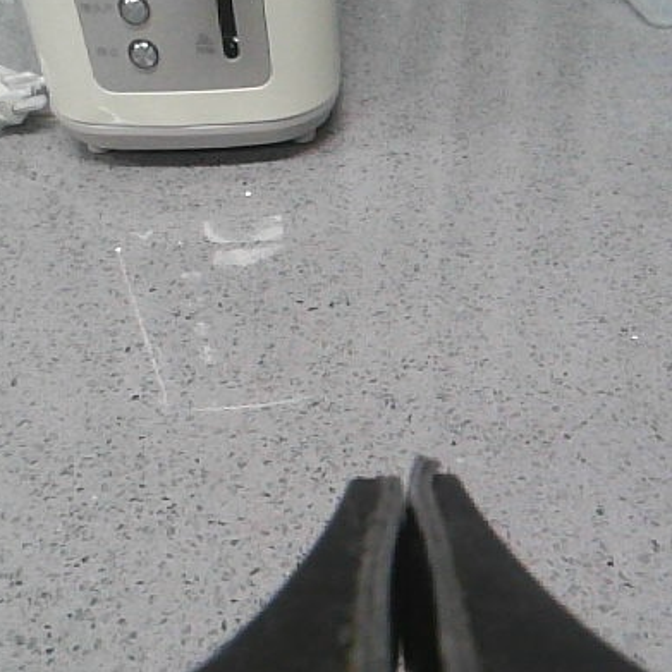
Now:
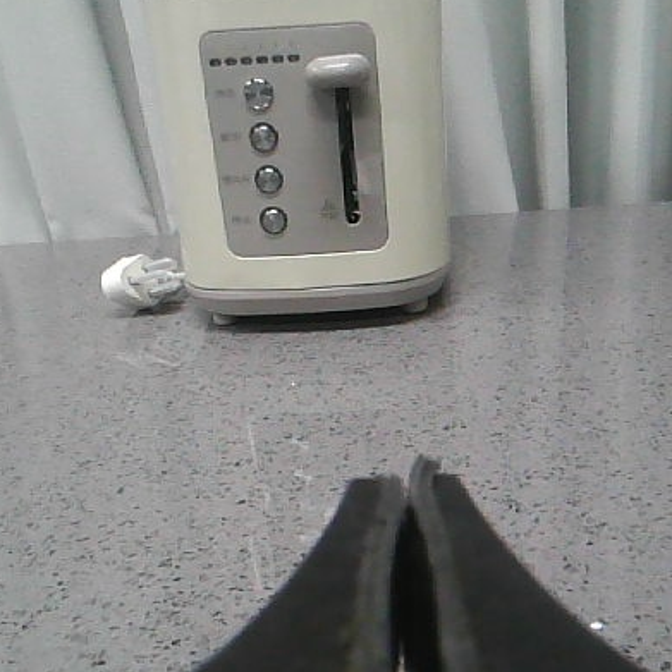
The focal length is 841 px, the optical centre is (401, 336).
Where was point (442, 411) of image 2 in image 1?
[327, 282]
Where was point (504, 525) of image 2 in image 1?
[382, 424]
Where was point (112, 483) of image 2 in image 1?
[4, 373]
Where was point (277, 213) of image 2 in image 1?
[147, 47]
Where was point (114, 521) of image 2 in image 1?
[11, 421]
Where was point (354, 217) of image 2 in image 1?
[233, 51]
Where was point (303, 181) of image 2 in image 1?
[173, 11]
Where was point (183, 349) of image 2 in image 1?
[57, 188]
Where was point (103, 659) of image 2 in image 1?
[20, 578]
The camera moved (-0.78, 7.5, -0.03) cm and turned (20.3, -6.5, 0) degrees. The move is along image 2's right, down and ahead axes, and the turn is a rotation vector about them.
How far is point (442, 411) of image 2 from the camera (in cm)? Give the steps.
Match in image 1: (327, 282)
Lens distortion: small
With the camera's turn undone = (327, 282) rotated by (-20.3, 6.5, 0) degrees = (423, 587)
Shift in y = 587 − 411 = 176 px
Pixels from centre = 587 − 336 = 251 px
Depth = (focal length × move down − pixels from centre × move ahead) ÷ shift = (841 × 7.5 − 251 × (-0.03)) ÷ 176 = (6307.5 − (-7.53)) ÷ 176 = 6315.03 ÷ 176 = 35.9 cm
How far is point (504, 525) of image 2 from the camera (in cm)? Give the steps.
Match in image 1: (382, 424)
Lens distortion: small
With the camera's turn undone = (382, 424) rotated by (-20.3, 6.5, 0) degrees = (482, 753)
Shift in y = 753 − 525 = 228 px
Pixels from centre = 753 − 336 = 417 px
Depth = (focal length × move down − pixels from centre × move ahead) ÷ shift = (841 × 7.5 − 417 × (-0.03)) ÷ 228 = (6307.5 − (-12.51)) ÷ 228 = 6320.01 ÷ 228 = 27.7 cm
